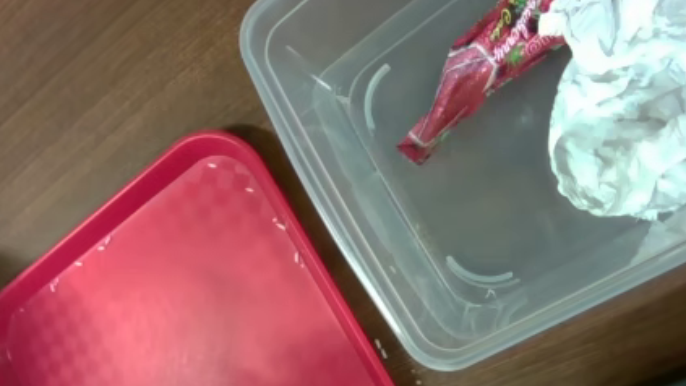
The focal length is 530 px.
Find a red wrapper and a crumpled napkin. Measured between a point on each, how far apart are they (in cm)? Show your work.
Red wrapper: at (492, 54), depth: about 28.1 cm
Crumpled napkin: at (662, 86), depth: about 25.5 cm
Difference across the image: about 8.1 cm
Depth difference = 28.1 - 25.5 = 2.6 cm
Total distance = sqrt(difference across the image^2 + depth difference^2) = sqrt(8.1^2 + 2.6^2) = 8.5 cm
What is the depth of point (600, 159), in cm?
26.4
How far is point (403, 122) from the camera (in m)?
0.316
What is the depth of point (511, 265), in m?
0.303
